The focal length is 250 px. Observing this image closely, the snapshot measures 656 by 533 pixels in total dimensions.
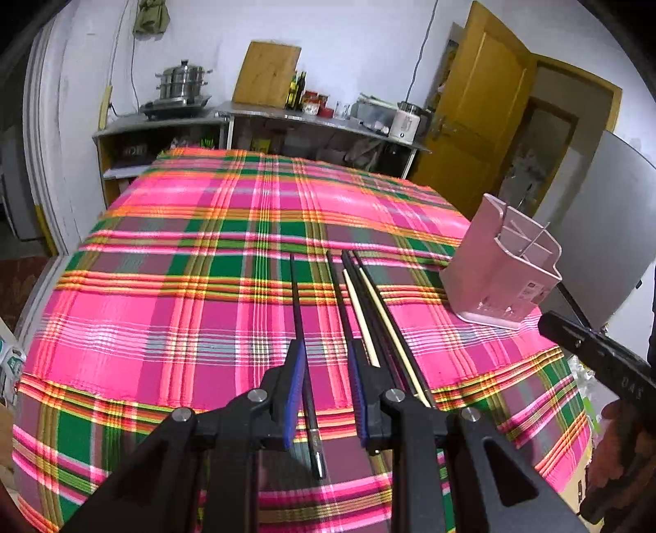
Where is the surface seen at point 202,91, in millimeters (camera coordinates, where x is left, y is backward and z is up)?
(731, -1062, 1142)

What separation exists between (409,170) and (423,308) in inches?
58.65

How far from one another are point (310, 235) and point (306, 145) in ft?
4.371

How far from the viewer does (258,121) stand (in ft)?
3.953

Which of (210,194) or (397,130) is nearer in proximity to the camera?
(210,194)

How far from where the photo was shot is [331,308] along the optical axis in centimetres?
25.2

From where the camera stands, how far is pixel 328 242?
0.328 m

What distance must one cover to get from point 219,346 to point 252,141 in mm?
1447

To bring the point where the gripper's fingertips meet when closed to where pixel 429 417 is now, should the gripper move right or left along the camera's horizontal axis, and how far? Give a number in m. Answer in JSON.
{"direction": "right", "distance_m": 0.033}

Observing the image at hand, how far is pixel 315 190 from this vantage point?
425mm

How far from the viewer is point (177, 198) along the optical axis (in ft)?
1.073

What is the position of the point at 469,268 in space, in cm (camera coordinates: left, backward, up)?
(-18.3, -28.1, 1.6)

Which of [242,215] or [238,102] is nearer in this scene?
[242,215]

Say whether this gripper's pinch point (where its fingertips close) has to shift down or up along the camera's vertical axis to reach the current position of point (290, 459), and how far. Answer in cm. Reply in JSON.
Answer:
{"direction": "down", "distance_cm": 8.8}

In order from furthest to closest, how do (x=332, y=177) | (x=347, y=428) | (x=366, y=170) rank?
1. (x=366, y=170)
2. (x=332, y=177)
3. (x=347, y=428)

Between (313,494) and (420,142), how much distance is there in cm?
165.6

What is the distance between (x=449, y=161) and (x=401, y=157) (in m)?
0.362

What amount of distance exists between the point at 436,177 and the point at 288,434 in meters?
1.785

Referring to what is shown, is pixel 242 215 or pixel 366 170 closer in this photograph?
pixel 242 215

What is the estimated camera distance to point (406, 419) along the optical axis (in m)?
0.065

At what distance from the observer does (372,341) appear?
22.9cm

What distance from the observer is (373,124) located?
1.290 meters

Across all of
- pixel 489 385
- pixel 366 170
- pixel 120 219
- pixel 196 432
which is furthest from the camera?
pixel 366 170

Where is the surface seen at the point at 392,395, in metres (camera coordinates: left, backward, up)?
(-0.023, -0.077, -0.039)

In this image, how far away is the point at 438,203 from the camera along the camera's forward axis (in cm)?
59.1

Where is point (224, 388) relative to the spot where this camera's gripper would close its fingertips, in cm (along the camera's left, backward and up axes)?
(7.5, -3.7, -4.5)

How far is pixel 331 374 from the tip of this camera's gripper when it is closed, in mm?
80
